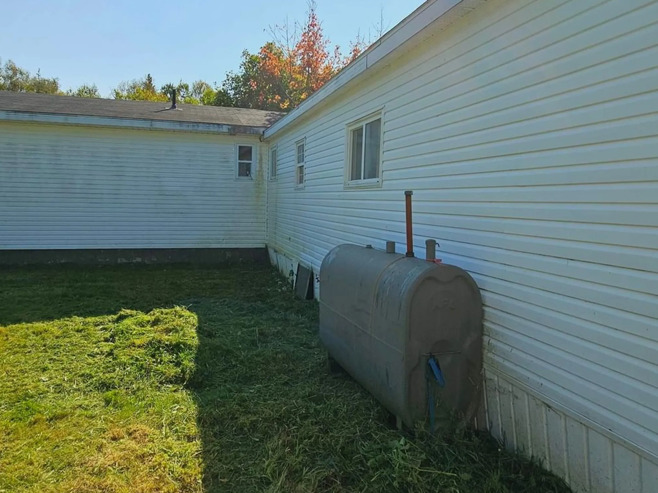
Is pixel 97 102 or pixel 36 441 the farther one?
pixel 97 102

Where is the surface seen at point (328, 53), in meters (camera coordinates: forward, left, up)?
(24.63, 0.15, 12.10)

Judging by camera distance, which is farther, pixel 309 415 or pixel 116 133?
pixel 116 133

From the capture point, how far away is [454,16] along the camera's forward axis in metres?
3.55

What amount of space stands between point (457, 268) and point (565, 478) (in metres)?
1.37

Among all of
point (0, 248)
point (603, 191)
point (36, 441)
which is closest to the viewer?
point (603, 191)

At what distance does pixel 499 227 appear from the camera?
325 centimetres

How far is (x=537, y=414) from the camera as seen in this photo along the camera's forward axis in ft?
9.80

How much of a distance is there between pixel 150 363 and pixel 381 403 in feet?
8.39

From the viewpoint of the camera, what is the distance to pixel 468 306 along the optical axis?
3219mm

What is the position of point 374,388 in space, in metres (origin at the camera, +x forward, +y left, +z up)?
(3.42, -0.32, -1.08)

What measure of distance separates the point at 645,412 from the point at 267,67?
89.1ft

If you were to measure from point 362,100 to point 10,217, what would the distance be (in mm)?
8841

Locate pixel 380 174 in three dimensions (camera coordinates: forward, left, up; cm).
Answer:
(507, -59, 91)

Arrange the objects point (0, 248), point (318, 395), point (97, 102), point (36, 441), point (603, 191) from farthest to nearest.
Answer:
point (97, 102) > point (0, 248) > point (318, 395) > point (36, 441) > point (603, 191)

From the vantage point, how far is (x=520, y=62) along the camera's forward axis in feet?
9.87

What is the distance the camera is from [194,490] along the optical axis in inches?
107

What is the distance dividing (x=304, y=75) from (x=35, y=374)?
24176 millimetres

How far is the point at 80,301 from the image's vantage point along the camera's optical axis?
6.78 meters

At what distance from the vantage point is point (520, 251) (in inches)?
121

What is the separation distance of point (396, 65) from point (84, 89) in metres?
41.5

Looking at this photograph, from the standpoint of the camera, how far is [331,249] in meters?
6.73

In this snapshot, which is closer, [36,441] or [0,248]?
[36,441]
